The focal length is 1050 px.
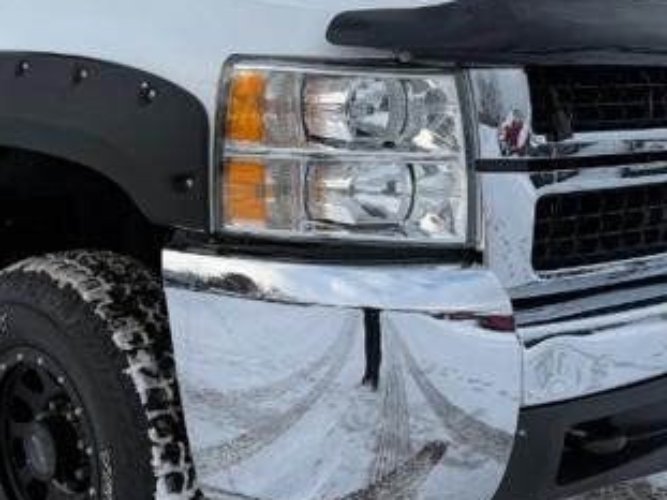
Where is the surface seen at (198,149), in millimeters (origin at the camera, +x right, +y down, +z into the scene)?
(-233, -174, 1808)

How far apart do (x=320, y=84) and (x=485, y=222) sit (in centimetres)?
36

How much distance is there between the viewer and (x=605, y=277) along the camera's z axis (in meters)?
2.08

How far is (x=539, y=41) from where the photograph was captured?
5.95 feet

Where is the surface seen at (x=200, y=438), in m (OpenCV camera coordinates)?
(-0.24, 0.34, 1.90)

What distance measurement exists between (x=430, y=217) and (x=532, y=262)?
0.75 ft

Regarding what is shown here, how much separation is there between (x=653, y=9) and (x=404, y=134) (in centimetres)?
63

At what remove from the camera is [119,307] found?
6.70 feet

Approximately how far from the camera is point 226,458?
1892mm

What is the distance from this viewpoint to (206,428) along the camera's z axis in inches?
74.4

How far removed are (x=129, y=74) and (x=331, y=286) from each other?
560 millimetres

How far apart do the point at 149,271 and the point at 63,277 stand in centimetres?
18

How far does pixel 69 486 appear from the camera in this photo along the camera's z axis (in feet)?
7.32

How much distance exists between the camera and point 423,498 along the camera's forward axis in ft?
6.15

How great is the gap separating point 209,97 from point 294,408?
0.55 m

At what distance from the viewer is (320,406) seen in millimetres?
1796

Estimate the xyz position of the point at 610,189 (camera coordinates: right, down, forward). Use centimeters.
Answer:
(51, -11, 204)

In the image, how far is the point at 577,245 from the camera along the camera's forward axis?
202 centimetres
